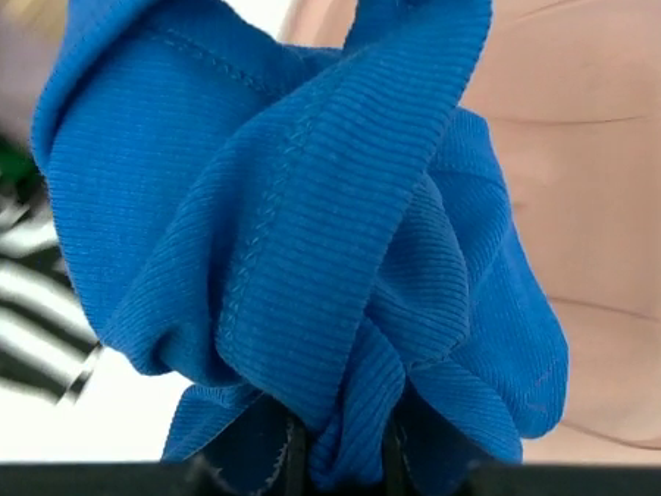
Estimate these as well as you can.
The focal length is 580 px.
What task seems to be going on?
The gripper seems to be picking up or moving a piece of fabric, perhaps while sorting or folding laundry.

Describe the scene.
A bunched, ribbed blue fabric item with visible stitching fills the middle of the view, pinched by dark gripper fingers at the bottom edge. Behind it is a pale pinkish-tan surface with thin creases or lines on the right, and a bright white area at the lower left. Blurry black-and-white stripes and a bit of green show at the left edge.

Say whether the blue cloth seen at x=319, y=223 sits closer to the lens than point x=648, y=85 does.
yes

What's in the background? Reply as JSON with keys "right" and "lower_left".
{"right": "pale pinkish-tan surface with thin creases or lines", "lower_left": "bright white area with blurry black-and-white stripes"}

